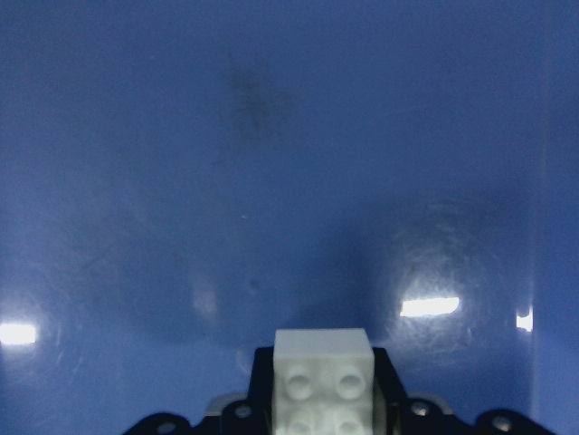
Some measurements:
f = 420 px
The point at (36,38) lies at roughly 0.145 m from the camera.
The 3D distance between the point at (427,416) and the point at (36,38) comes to 0.172 m.
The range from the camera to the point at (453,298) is 0.162 m.
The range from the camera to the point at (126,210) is 0.154 m.
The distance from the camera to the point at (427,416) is 0.109 m.
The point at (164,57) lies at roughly 0.147 m from the camera.
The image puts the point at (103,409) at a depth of 0.165 m.
